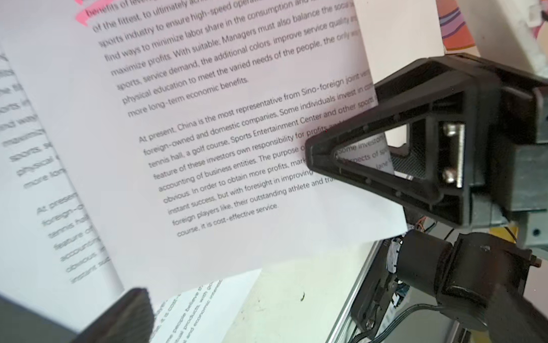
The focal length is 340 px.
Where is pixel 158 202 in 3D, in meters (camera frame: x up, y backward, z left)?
(-0.013, -0.191, 0.059)

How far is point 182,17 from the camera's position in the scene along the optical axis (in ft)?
0.520

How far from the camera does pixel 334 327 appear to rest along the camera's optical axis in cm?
38.2

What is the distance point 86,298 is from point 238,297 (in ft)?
0.349

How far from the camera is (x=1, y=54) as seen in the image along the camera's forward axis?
14.4 centimetres

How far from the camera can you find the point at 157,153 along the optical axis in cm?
18.1

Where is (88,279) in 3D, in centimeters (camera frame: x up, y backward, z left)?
(-4.8, -19.1, 9.1)

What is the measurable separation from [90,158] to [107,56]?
0.153ft

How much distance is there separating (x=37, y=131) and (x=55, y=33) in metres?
0.041

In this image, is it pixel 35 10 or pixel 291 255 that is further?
pixel 291 255

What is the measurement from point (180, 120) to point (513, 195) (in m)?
0.155

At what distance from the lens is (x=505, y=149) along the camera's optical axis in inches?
5.13

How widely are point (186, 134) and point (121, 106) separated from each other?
3.2 cm

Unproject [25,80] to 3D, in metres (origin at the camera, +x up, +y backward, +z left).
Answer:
(0.037, -0.152, 0.103)

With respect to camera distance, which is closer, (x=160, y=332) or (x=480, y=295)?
(x=160, y=332)

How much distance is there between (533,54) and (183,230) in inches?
7.41

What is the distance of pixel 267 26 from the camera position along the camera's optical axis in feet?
0.517

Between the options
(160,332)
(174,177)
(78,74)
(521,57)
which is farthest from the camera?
(160,332)

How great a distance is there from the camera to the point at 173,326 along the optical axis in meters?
0.235

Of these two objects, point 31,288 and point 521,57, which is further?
point 31,288

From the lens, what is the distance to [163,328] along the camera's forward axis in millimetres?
230

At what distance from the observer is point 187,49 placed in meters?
0.163

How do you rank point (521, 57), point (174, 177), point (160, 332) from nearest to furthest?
point (521, 57) < point (174, 177) < point (160, 332)
